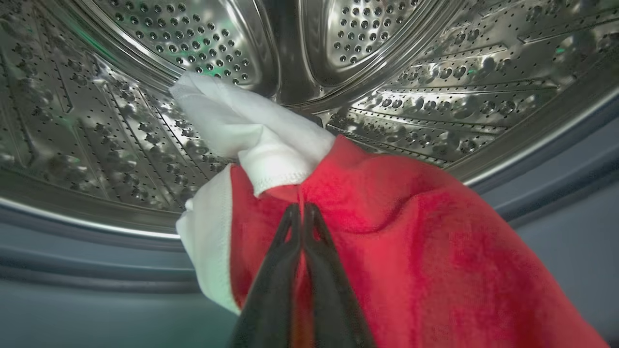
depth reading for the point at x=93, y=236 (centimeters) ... 13.3
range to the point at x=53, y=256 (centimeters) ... 11.7
